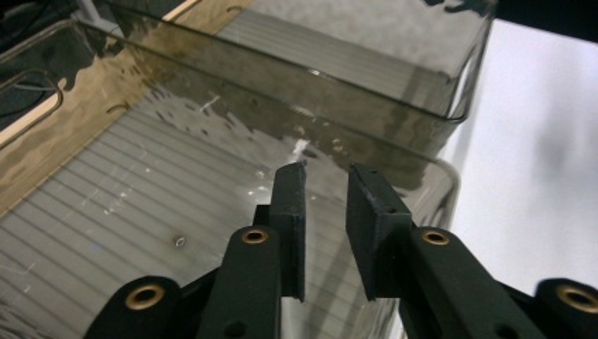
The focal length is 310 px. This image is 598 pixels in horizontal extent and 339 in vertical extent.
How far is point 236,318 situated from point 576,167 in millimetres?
303

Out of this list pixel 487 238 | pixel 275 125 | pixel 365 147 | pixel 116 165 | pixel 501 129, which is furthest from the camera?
pixel 501 129

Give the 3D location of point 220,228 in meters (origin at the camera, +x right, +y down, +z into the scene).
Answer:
(-0.052, 0.039, 0.204)

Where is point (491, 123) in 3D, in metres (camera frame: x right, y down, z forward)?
(0.167, -0.040, 0.265)

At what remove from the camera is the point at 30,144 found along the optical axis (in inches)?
8.37

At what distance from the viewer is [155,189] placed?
0.218 meters

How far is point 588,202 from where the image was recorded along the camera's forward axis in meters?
0.225

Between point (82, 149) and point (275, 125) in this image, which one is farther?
point (82, 149)

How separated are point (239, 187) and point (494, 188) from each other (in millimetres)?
190

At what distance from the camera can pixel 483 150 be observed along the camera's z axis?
24.9 centimetres

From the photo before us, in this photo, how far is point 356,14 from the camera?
0.301 metres

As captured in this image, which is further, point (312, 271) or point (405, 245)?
point (312, 271)

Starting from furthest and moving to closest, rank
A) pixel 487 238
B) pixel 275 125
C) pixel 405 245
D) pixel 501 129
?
pixel 501 129 → pixel 487 238 → pixel 275 125 → pixel 405 245

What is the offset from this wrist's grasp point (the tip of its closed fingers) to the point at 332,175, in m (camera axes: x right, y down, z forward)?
(0.012, -0.004, 0.083)

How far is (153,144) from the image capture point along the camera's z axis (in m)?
0.240

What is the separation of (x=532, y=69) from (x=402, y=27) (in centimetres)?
14.3

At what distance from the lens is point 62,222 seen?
0.663ft

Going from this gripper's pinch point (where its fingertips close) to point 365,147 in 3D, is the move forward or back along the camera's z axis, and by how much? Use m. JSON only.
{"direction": "forward", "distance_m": 0.048}

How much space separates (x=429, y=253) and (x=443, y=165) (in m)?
0.091

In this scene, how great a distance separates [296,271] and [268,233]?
14mm

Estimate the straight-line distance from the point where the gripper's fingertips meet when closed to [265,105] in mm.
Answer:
81

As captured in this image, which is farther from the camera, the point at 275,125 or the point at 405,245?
the point at 275,125

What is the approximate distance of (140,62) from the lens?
0.665 feet

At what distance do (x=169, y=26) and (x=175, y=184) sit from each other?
0.109 metres

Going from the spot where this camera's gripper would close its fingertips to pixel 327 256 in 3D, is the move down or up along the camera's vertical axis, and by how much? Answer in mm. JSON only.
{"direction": "down", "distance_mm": 48}

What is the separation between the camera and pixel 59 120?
0.224 metres

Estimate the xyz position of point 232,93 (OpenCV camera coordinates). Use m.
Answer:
(-0.040, -0.045, 0.182)
